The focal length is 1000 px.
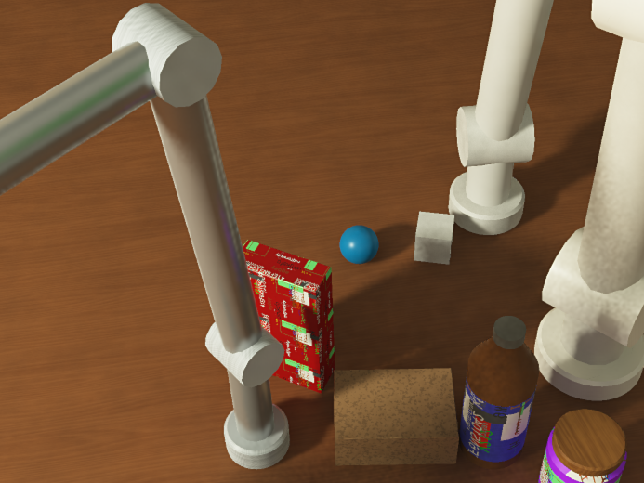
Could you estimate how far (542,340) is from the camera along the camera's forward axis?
1129mm

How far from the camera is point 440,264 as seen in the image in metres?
1.259

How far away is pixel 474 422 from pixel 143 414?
0.367 meters

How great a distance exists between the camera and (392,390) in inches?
42.04

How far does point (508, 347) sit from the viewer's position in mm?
938

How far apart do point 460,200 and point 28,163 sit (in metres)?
0.748

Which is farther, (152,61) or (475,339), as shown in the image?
(475,339)

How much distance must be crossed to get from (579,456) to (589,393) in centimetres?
15.7

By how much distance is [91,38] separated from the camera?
161.4 centimetres

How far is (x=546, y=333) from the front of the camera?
1.135 meters

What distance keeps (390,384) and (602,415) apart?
0.220 metres

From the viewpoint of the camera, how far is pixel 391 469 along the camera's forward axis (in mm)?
1063

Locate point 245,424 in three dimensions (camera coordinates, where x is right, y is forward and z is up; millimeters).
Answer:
(-78, 1028, -187)

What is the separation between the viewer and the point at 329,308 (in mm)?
1063

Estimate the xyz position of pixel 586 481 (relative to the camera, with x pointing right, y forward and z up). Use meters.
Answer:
(0.252, 0.958, -0.228)

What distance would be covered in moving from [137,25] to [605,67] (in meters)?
1.017

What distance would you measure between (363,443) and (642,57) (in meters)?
0.475

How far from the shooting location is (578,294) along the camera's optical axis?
40.64 inches

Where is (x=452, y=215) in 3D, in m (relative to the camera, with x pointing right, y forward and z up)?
(0.162, 1.256, 0.033)
